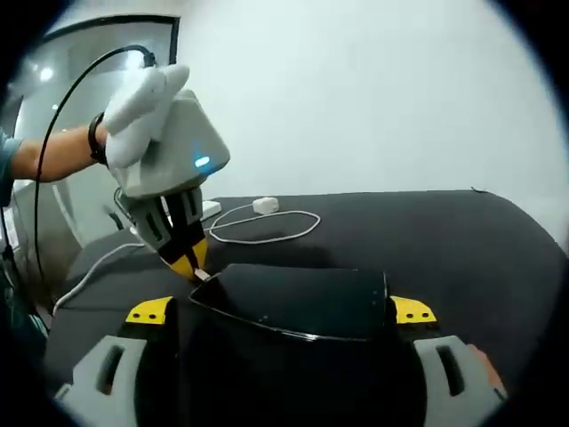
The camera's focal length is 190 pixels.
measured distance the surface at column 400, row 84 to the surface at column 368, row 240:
40.4 cm.
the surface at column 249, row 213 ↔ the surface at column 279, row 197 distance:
18.2 cm.
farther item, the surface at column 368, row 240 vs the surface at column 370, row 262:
The surface at column 368, row 240.
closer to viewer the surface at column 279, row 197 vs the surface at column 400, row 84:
The surface at column 400, row 84.
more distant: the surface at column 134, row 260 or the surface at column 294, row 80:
The surface at column 294, row 80.
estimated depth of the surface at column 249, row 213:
46.6 cm.
